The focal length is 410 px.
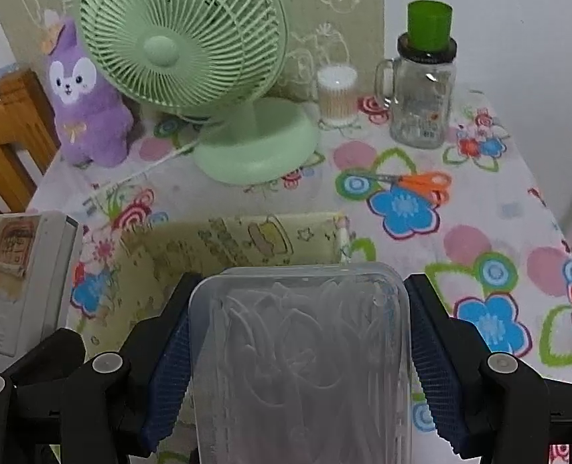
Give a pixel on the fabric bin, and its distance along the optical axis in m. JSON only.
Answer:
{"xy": [235, 243], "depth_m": 0.359}

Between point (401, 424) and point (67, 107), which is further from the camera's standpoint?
point (67, 107)

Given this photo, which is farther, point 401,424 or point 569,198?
point 569,198

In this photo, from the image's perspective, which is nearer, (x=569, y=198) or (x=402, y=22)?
(x=402, y=22)

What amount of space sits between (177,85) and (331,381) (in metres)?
0.335

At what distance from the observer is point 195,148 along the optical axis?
0.558 metres

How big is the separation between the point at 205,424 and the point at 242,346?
0.026 meters

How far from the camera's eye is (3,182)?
2.318ft

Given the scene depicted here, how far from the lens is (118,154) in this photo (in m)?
0.564

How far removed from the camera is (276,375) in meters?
0.104

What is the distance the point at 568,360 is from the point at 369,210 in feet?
0.892

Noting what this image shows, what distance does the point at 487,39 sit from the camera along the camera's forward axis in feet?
1.727

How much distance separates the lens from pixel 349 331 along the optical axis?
0.104 metres

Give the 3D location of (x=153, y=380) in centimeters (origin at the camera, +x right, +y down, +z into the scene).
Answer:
(-2.7, 3.1, 7.7)

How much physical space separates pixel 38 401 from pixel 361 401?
3.04 inches

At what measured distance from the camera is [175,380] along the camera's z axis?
0.297 feet

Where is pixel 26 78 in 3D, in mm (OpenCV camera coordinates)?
(-422, -230, 533)

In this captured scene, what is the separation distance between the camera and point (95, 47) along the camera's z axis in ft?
1.149
